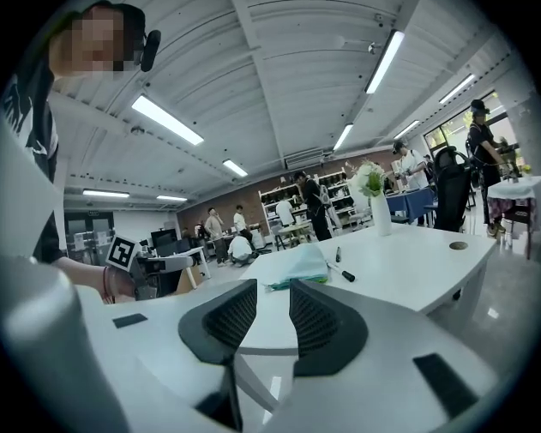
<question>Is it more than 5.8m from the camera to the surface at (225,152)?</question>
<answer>no</answer>
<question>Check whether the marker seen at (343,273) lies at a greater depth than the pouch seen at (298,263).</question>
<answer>no</answer>
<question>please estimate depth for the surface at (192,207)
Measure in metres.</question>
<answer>4.81m</answer>
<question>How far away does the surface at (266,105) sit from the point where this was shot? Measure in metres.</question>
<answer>1.90m</answer>
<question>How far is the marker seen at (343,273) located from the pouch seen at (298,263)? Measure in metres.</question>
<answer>0.13m</answer>
